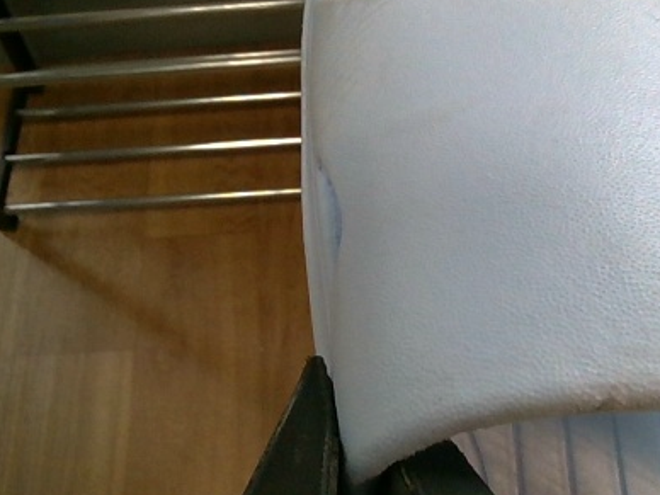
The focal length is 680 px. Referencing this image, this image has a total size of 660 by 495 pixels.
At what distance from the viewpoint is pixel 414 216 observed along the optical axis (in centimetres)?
8.2

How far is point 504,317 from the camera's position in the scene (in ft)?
0.23

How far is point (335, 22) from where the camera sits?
11.0cm

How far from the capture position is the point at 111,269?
60.0cm

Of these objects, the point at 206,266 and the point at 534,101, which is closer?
the point at 534,101

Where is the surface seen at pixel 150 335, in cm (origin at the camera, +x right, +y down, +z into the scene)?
(-15.3, 7.5, 57.2)

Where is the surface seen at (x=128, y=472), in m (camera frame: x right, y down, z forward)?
(-0.154, 0.171, 0.513)

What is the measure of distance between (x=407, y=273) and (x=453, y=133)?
0.02 metres

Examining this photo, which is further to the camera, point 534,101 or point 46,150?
point 46,150

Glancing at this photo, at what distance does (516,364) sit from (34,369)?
0.56 meters

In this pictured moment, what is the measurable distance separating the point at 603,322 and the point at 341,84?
52 millimetres

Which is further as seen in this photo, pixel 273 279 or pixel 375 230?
pixel 273 279

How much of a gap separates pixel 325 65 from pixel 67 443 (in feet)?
1.64

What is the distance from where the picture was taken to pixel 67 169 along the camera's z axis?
655 millimetres

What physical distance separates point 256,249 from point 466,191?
53.8cm

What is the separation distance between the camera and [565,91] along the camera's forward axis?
0.09 meters

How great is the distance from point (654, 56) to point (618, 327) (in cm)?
4.2

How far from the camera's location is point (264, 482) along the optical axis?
0.233 ft

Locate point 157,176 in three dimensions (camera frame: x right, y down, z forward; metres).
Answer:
(-0.169, -0.070, 0.654)

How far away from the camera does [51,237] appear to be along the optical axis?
615 millimetres

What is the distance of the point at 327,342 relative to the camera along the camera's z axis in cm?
8.8
